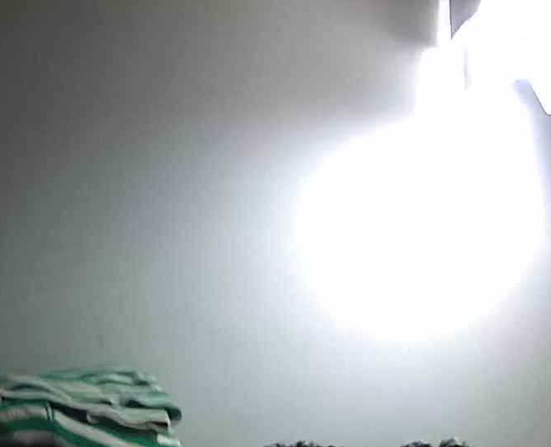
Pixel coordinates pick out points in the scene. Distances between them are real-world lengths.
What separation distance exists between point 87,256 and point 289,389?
0.31 meters

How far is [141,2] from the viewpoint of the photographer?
67.6 centimetres

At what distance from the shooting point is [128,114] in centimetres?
67.8

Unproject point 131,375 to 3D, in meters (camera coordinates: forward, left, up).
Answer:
(0.599, 0.147, -0.153)

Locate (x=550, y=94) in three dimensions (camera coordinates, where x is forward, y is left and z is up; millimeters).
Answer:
(713, -346, 176)

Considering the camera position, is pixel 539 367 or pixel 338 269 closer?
pixel 338 269

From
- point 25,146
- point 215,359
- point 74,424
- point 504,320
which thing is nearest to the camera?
point 74,424

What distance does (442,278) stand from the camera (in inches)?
32.90

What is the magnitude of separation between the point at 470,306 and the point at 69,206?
568 mm

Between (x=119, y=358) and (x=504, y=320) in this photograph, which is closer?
(x=119, y=358)

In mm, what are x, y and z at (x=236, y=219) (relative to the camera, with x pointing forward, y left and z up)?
(728, 46, 5)

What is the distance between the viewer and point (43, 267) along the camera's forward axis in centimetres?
65.2

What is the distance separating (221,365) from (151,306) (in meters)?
0.12

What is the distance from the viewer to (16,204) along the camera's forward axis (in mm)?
638

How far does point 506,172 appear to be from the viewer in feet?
2.84

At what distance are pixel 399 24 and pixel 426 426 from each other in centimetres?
57.4

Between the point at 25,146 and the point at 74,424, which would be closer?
the point at 74,424

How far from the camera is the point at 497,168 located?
0.86 m

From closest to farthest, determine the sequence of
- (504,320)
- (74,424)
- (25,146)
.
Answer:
(74,424), (25,146), (504,320)

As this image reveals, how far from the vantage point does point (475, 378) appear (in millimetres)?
873

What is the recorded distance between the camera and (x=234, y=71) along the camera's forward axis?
71.8cm

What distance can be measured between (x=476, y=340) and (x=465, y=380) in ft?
0.21

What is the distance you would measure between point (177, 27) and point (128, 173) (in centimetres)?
18.4
